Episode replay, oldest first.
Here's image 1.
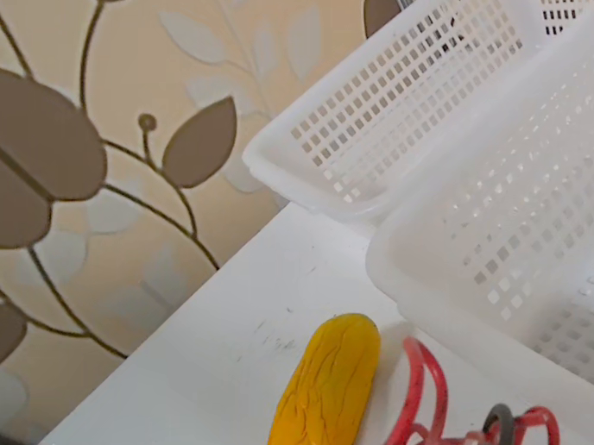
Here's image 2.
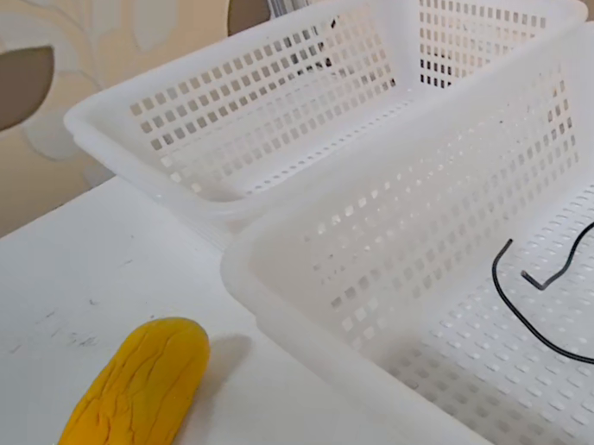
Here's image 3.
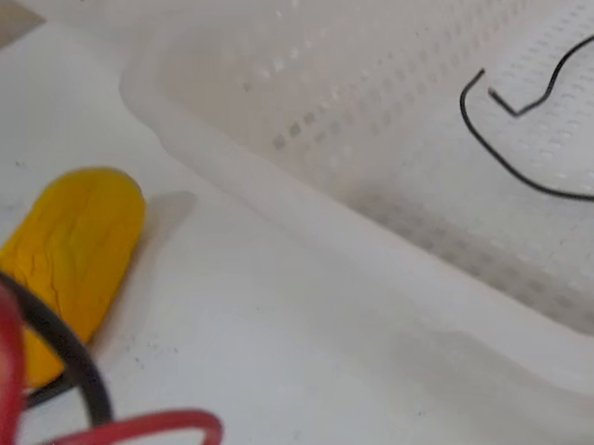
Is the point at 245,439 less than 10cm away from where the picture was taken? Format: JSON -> {"result": false}
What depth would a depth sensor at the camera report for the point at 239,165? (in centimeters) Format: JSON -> {"result_cm": 21.9}
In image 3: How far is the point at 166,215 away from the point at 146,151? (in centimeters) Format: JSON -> {"result_cm": 7.0}
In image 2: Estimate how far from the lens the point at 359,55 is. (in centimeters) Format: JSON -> {"result_cm": 62.9}
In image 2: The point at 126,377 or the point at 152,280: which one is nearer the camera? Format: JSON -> {"result": "point at 126,377"}
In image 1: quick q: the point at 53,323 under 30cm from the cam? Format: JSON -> {"result": false}
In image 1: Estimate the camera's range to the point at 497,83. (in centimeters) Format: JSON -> {"result_cm": 58.2}
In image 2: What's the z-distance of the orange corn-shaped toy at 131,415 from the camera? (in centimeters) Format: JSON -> {"result_cm": 34.7}
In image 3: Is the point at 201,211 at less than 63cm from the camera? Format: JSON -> {"result": true}
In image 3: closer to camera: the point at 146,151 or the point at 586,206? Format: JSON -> {"result": "point at 586,206"}
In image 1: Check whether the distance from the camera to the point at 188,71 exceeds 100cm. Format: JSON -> {"result": false}
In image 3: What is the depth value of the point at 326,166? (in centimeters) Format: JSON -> {"result_cm": 33.6}
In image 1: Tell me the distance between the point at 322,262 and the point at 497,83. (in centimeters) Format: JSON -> {"result_cm": 24.4}
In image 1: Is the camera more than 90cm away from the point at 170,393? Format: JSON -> {"result": false}
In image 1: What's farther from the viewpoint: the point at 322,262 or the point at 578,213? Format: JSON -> {"result": "point at 322,262"}
